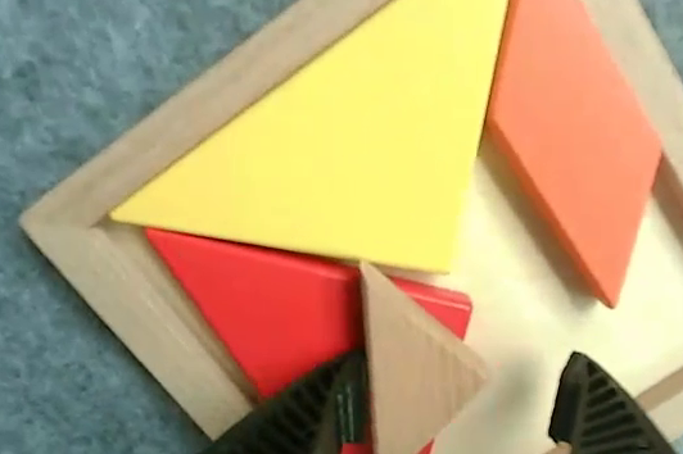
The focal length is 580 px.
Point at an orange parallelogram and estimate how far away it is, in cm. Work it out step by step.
Pixel: (569, 132)
Edges: (508, 163), (632, 91)
Size in the image = sqrt((632 - 508)^2 + (163 - 91)^2) = 143 px
Real size ≈ 2.7 cm
Distance = focal length * real size / size in the image = 580 * 2.7 / 143 = 11.0 cm
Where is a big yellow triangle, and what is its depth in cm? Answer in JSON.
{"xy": [357, 157], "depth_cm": 11.2}
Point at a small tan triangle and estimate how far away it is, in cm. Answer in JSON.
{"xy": [414, 375], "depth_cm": 11.7}
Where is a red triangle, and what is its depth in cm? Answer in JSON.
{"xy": [272, 318], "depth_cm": 11.9}
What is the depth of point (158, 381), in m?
0.13
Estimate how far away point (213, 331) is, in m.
0.12
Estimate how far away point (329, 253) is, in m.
0.12
